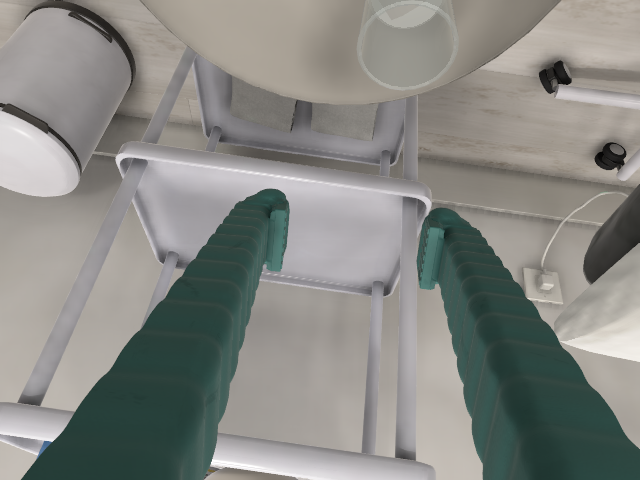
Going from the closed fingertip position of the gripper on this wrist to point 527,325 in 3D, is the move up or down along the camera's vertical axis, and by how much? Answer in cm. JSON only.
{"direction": "down", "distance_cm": 2.8}

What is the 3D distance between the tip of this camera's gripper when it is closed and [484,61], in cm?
21.7

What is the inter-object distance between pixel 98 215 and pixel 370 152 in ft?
2.161

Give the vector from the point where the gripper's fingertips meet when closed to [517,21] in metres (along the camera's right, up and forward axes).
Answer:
(0.132, 0.168, 0.060)

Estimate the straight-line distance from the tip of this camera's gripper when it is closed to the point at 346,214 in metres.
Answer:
0.432

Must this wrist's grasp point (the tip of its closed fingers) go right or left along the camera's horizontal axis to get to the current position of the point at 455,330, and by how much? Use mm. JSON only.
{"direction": "right", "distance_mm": 32}

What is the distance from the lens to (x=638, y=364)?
0.993 meters

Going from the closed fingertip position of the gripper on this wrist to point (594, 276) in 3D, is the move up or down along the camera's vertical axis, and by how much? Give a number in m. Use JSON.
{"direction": "down", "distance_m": 0.026}

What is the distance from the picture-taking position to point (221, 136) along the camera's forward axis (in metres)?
1.112

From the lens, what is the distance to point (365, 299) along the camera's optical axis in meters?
1.030

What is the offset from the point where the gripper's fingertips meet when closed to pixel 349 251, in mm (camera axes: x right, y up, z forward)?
(30, -23, 517)

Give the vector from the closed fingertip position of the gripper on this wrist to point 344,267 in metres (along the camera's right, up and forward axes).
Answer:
(0.024, -0.053, 0.563)

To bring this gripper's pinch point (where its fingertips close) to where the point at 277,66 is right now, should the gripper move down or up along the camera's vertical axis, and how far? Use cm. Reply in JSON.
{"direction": "up", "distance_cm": 15.4}

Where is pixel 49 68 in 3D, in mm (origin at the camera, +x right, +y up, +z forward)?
(-529, 336, 912)

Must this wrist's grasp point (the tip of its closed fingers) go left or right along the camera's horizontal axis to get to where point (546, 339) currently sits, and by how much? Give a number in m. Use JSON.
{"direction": "right", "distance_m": 0.044}

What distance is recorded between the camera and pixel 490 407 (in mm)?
121

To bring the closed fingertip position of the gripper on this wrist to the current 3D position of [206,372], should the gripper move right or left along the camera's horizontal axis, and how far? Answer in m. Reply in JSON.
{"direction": "left", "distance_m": 0.047}

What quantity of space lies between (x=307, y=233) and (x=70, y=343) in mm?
540

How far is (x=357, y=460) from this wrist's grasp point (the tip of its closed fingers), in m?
0.268

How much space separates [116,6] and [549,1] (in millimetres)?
958
